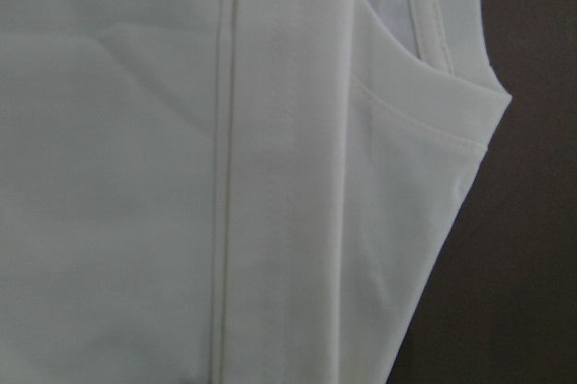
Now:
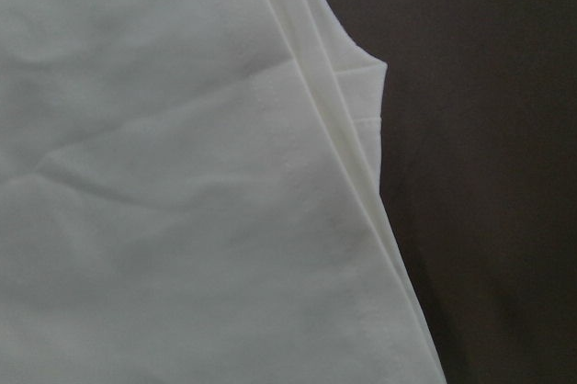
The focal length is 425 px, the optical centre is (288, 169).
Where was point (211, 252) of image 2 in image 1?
[278, 224]
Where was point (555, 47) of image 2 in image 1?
out of view
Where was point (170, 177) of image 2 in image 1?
[260, 125]
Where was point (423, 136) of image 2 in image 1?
[513, 179]
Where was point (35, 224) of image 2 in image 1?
[76, 119]
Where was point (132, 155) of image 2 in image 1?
[225, 83]
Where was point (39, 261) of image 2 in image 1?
[66, 166]
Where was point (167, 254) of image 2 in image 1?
[228, 210]
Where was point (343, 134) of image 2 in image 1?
[449, 149]
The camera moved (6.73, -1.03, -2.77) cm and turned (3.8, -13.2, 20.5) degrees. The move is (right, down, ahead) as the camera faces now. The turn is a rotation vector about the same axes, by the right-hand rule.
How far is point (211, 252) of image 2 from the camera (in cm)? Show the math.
Same point in image 1: (278, 224)
Lens distortion: small
Corrected for the turn = (278, 224) rotated by (-3.8, 13.2, -20.5) degrees = (402, 237)
Disparity in x = 402 − 211 = 191 px
Pixels from centre = 402 − 288 = 114 px
Depth = (focal length × move right − pixels from centre × move ahead) ÷ disparity = (425 × 6.73 − 114 × (-2.77)) ÷ 191 = (2860.25 − (-315.78)) ÷ 191 = 3176.03 ÷ 191 = 16.6 cm
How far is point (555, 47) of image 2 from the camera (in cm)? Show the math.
Same point in image 1: out of view, so can't triangulate
Depth by eye ≈ 17.3 cm
